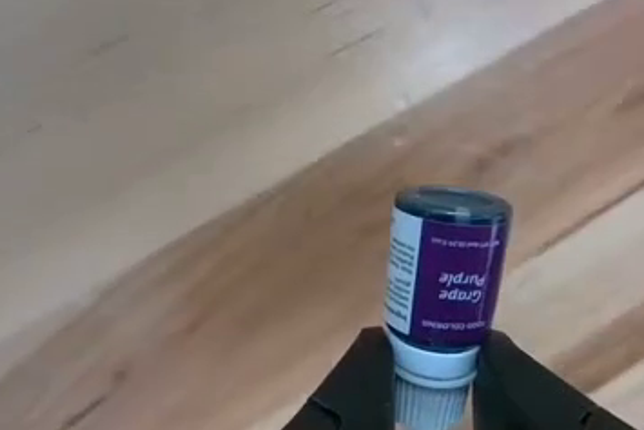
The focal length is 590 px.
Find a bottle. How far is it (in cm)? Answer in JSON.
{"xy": [452, 220], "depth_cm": 9.0}
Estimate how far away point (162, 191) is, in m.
0.110
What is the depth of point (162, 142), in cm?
10.8
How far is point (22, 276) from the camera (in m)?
0.107
